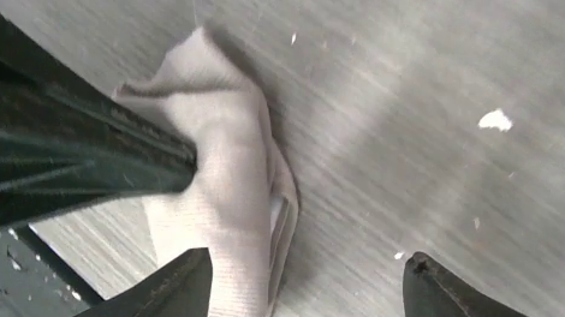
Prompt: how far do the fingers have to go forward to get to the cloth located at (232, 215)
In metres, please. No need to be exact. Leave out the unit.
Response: 0.03

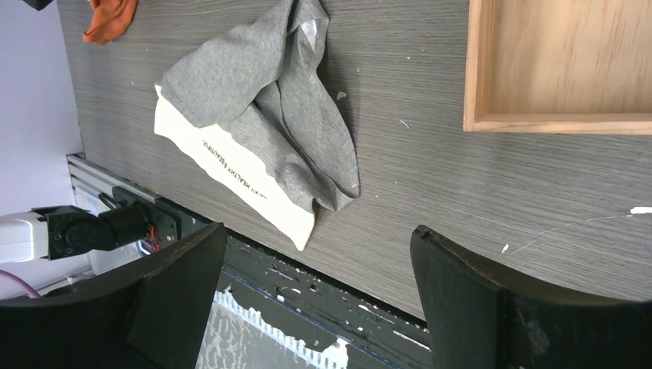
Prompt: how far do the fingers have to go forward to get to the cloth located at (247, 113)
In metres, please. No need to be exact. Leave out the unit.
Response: 0.21

